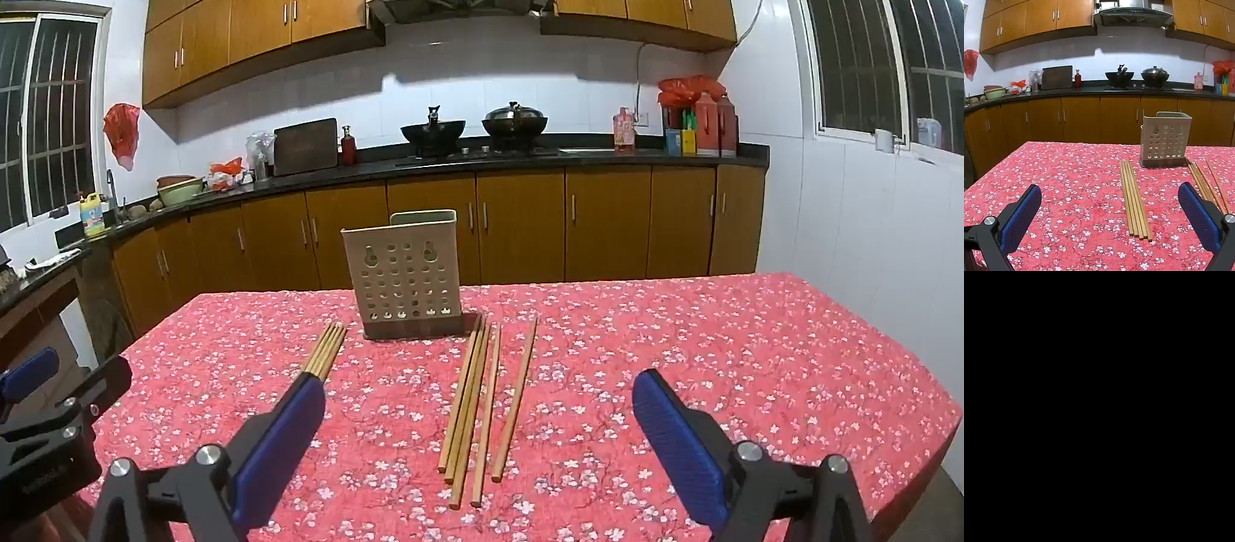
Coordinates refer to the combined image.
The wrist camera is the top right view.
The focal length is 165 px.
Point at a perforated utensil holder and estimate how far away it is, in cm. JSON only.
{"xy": [1165, 139], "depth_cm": 41.8}
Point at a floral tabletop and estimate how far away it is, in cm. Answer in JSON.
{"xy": [1068, 178], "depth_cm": 39.6}
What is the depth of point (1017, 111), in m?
1.569
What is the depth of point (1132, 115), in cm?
155.7
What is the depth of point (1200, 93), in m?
1.478
